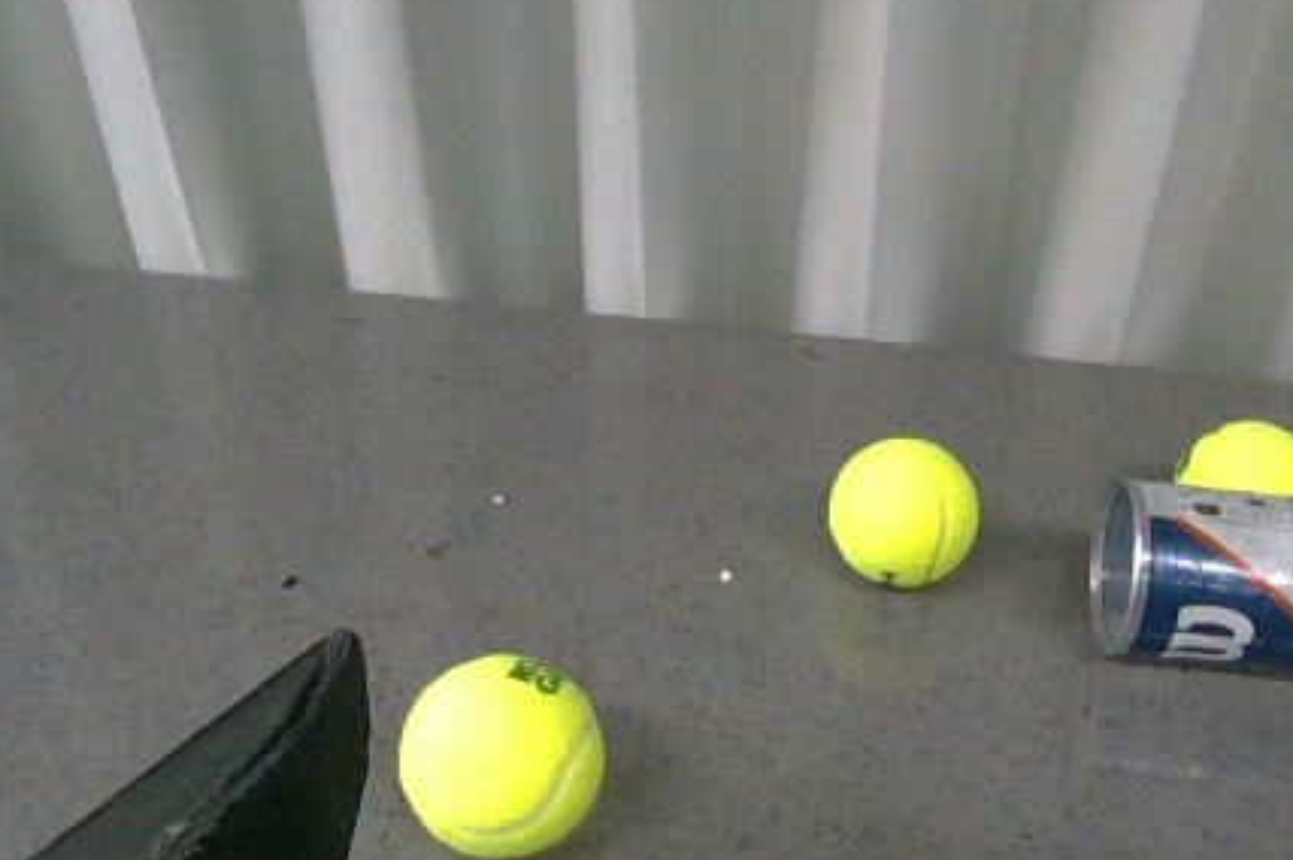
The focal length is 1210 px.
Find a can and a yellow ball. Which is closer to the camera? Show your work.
Can: at (1215, 579), depth ≈ 47.3 cm
Yellow ball: at (504, 755), depth ≈ 37.6 cm
Depths: 37.6 < 47.3
Closer: yellow ball
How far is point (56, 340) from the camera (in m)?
0.695
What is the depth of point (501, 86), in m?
0.708
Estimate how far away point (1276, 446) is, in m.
0.557
